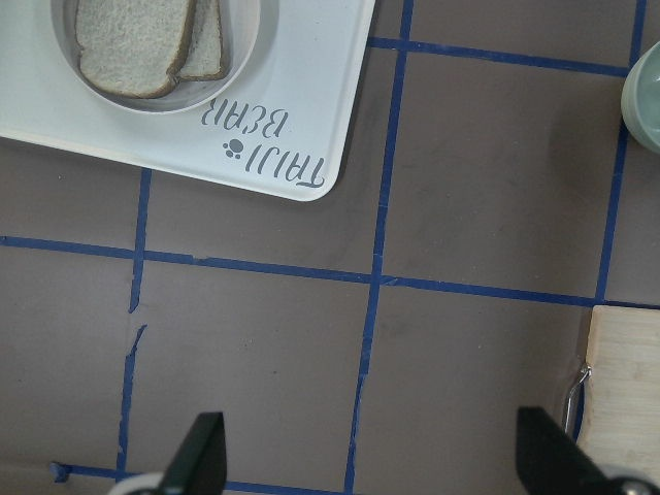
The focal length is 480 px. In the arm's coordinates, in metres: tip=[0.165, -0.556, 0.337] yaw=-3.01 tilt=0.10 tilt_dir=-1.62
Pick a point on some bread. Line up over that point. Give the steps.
Bread: at (134, 41)
Going straight down, the gripper lands at: (339, 298)
Offset right in the image ≈ -0.187 m
Offset up in the image ≈ 0.249 m
Image right, in the arm's axes = (cos(yaw), sin(yaw)) = (cos(-3.01), sin(-3.01)) = (-0.991, -0.131)
Image up, in the arm's axes = (-sin(yaw), cos(yaw)) = (0.131, -0.991)
Move = offset right × image right + offset up × image up = -0.187 × (-0.991, -0.131) + 0.249 × (0.131, -0.991) = (0.218, -0.222) m
Target = tip + move = (0.165, -0.556) + (0.218, -0.222) = (0.383, -0.778) m
Length of the move = √(0.218² + (-0.222)²) = 0.311 m
Lined up to begin with (within 0.02 m)? 0.311 ≥ 0.02, so no
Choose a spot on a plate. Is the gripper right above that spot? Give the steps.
Plate: at (207, 90)
Going straight down, the gripper lands at: (339, 298)
Offset right in the image ≈ -0.128 m
Offset up in the image ≈ 0.214 m
Image right, in the arm's axes = (cos(yaw), sin(yaw)) = (cos(-3.01), sin(-3.01)) = (-0.991, -0.131)
Image up, in the arm's axes = (-sin(yaw), cos(yaw)) = (0.131, -0.991)
Move = offset right × image right + offset up × image up = -0.128 × (-0.991, -0.131) + 0.214 × (0.131, -0.991) = (0.155, -0.195) m
Target = tip + move = (0.165, -0.556) + (0.155, -0.195) = (0.320, -0.751) m
Length of the move = √(0.155² + (-0.195)²) = 0.249 m
Lined up (within 0.02 m)? 0.249 ≥ 0.02, so no
